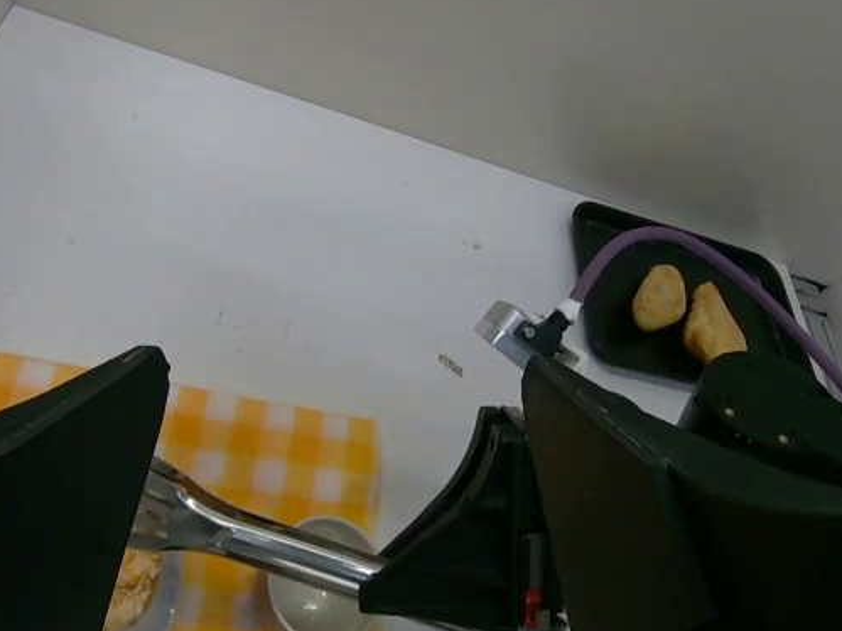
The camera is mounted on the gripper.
Q1. Sideways adjustment for the yellow checked cloth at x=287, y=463? A rough figure will do.
A1. It comes to 0.06 m to the left.

Q2. What's the forward offset of the yellow checked cloth from the fingertips along the tool axis? A rough figure will do.
A2. 0.16 m from the fingertips.

